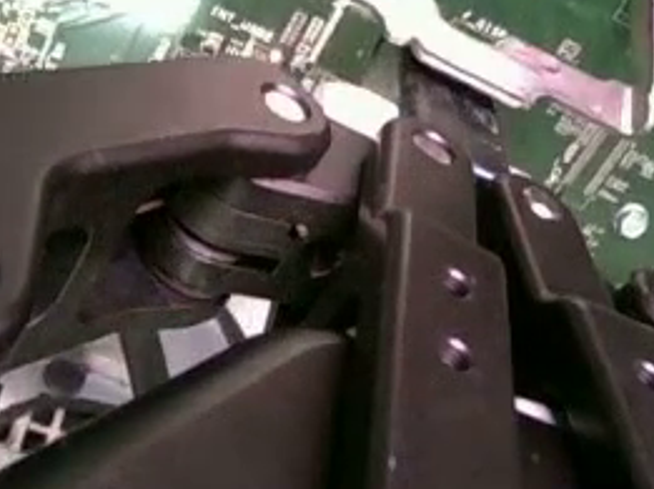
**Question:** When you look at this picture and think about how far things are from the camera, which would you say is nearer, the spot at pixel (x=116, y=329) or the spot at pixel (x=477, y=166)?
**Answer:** spot at pixel (x=116, y=329)

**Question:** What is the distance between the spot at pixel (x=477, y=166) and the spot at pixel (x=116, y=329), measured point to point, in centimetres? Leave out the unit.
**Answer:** 5.0

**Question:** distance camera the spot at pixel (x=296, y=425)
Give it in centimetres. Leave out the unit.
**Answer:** 7.9

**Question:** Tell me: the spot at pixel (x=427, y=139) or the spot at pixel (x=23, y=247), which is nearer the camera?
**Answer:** spot at pixel (x=23, y=247)

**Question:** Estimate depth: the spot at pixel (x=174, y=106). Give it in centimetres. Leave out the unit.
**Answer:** 10.1

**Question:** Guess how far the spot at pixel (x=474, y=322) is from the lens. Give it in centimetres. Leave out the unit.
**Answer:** 9.0

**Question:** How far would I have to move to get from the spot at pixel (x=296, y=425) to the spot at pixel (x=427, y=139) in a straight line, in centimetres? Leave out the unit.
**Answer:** 5.3

